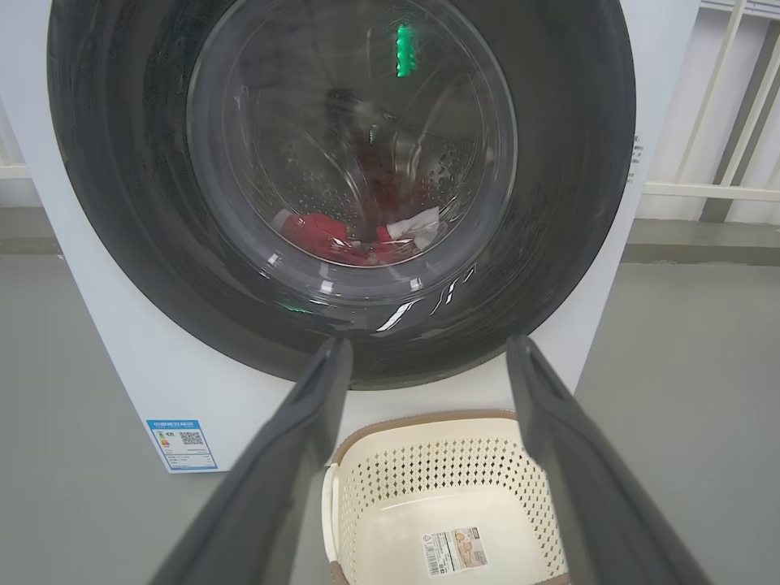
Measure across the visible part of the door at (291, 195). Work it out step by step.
Physical size: about 45.9 cm
Edges: (76, 195), (621, 195)
Size in the image = 621 - 76 = 545 px
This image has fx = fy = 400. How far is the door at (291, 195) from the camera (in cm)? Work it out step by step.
Distance from the camera = focal length * physical size / size in the image = 400 * 45.9 / 545 = 33.7 cm
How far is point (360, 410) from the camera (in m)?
0.530
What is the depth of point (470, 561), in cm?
49.7
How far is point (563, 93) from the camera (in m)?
0.308
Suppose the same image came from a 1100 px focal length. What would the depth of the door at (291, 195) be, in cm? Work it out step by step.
Distance from the camera = focal length * physical size / size in the image = 1100 * 45.9 / 545 = 92.6 cm
